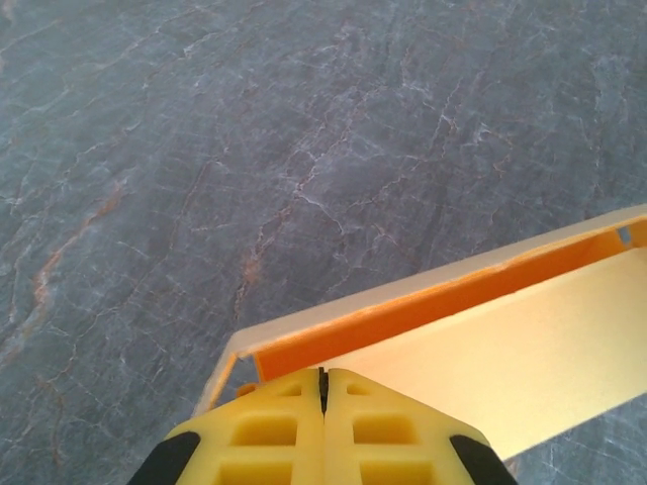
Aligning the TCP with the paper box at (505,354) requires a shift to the right.
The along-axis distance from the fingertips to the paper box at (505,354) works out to 1 inch.
